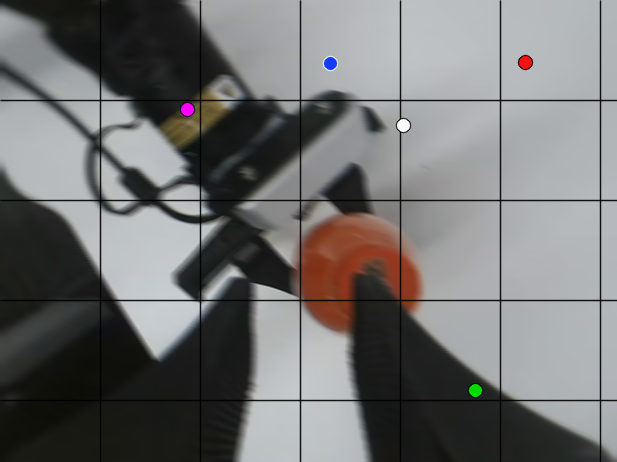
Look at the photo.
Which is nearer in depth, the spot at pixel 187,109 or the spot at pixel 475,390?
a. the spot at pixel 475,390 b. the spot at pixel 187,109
a.
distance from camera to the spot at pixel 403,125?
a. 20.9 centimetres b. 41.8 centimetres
b.
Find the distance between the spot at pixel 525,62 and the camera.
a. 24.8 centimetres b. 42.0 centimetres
b.
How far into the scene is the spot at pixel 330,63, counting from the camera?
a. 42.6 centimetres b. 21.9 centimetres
a.
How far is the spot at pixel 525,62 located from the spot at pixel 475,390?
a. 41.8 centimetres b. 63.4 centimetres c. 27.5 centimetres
a.
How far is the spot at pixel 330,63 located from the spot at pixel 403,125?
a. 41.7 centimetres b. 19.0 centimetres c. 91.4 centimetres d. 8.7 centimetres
d.
